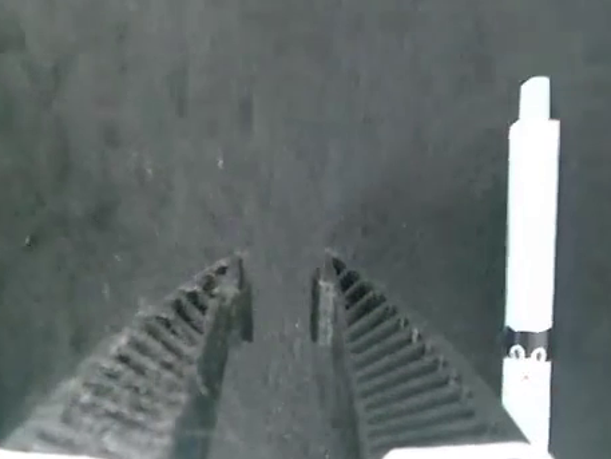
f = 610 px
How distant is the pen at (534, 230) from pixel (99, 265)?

11.7 cm

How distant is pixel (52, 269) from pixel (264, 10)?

9.4 cm

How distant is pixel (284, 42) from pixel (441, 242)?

7.0 cm

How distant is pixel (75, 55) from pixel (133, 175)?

3.9 cm

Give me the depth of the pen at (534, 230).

15.5 cm

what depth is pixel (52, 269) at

17.0 cm

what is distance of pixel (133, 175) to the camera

16.9 cm

